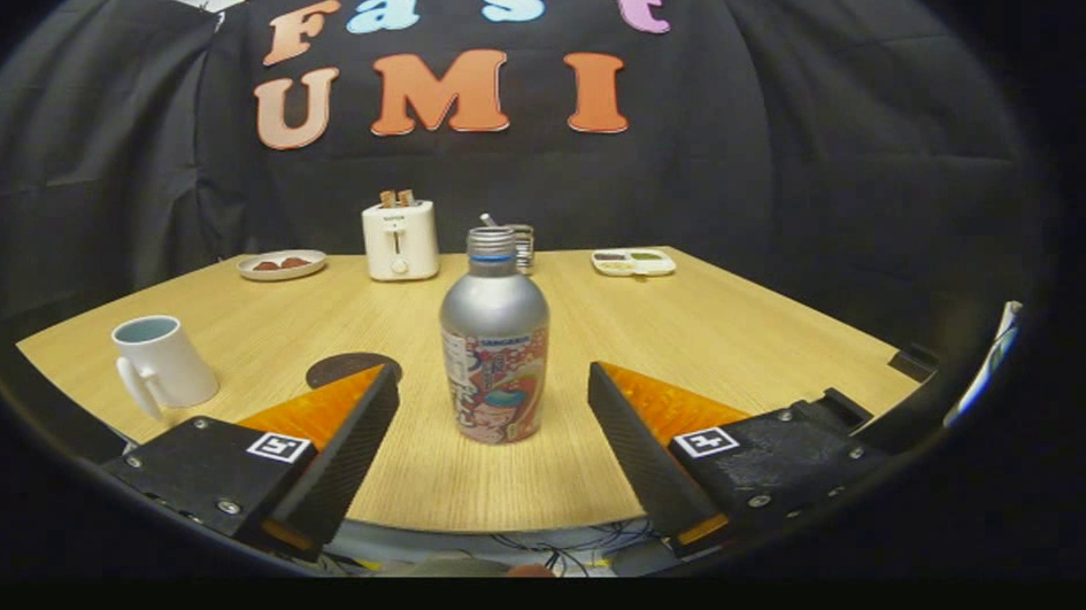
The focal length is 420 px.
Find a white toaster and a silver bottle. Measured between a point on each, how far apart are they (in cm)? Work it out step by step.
White toaster: pixel (399, 238), depth ≈ 60.8 cm
Silver bottle: pixel (493, 344), depth ≈ 17.3 cm
Difference in the image plane ≈ 15.5 cm
Depth difference = 60.8 - 17.3 = 43.5 cm
Distance = √(difference in the image plane² + depth difference²) = √(15.5² + 43.5²) = 46.2 cm
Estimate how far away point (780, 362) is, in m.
0.250
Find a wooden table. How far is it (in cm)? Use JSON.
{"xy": [710, 331], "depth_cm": 34.8}
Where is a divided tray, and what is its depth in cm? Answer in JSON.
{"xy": [634, 262], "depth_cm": 65.4}
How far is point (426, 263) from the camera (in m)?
0.631
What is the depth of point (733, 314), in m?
0.390
